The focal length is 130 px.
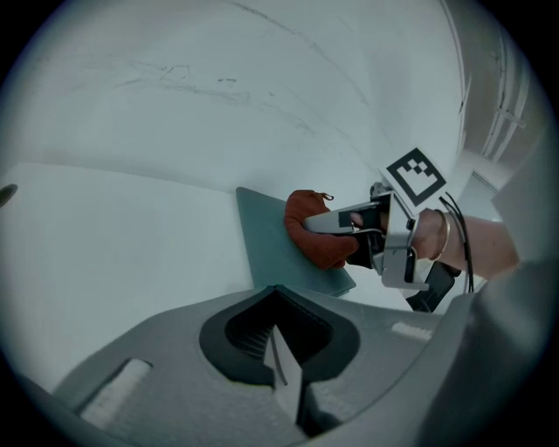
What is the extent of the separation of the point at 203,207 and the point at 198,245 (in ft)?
0.227

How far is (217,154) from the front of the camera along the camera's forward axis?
19.5 cm

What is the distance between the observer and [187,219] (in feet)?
0.488

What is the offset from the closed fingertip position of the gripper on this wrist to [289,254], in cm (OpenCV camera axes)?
(0.6, -0.9, 6.6)

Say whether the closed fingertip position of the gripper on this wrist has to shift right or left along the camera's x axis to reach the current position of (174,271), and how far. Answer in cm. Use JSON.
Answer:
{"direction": "left", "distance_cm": 10.6}

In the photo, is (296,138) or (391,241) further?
(296,138)

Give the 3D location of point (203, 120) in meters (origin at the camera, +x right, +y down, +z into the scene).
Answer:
(-0.115, -0.154, 0.154)

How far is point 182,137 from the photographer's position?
6.11 inches

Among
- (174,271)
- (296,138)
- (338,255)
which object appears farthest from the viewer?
(296,138)

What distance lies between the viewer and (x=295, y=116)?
19.8 centimetres

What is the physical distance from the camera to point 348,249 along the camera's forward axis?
144 millimetres

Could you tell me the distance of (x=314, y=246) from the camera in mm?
168

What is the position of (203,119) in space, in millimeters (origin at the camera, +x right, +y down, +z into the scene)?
(-115, -156, 153)

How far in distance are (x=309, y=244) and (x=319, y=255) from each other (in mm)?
19

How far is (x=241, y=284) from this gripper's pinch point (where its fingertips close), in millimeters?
54

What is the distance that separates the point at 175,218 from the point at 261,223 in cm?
11.6

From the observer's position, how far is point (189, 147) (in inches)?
6.66

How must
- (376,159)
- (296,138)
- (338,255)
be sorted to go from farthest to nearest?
1. (376,159)
2. (296,138)
3. (338,255)

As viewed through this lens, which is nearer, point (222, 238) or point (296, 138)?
point (222, 238)

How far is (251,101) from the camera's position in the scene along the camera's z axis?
162 millimetres

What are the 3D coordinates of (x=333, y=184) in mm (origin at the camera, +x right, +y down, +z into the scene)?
(145, -101, 333)

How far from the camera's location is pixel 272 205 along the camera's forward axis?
0.820 ft

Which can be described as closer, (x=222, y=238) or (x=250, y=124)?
(x=222, y=238)

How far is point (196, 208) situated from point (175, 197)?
1.47 inches

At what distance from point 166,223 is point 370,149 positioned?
0.474 meters

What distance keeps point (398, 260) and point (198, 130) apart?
0.320 metres
